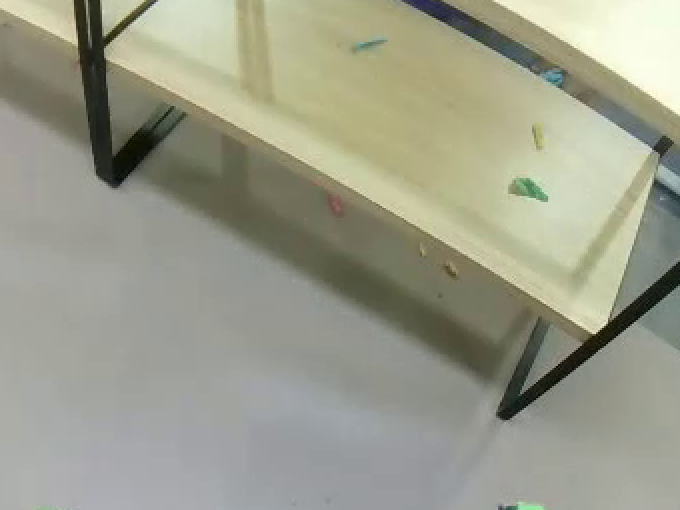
How far off is pixel x=385, y=267 from whoever took this picture in metres? A rough figure will do. Answer in JSON.
Answer: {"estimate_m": 0.64}
Which sits closer to the camera, pixel x=49, y=347 or pixel x=41, y=79, in this frame? Answer in JSON.
Answer: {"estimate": "pixel x=49, y=347"}
Please tell me the depth of pixel x=25, y=123 as seen from the camera. In metres, please. A rough figure will do. Answer in JSON.
Answer: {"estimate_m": 0.64}
How far is pixel x=63, y=329 from me, looking through this camera in metres? A rough figure will do. Answer in JSON.
Answer: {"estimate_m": 0.55}
What's the camera's distance to pixel x=329, y=117 in metres? A rough figure will do. Answer in JSON.
Answer: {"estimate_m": 0.50}
Could you estimate how far pixel x=327, y=301 is from the camera in metres? A rough figure will do. Answer in JSON.
Answer: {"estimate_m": 0.61}
Tell me the distance between pixel x=63, y=329 and pixel x=385, y=267. In metres, please. A rough figure will do. Answer in JSON.
Answer: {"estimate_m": 0.28}
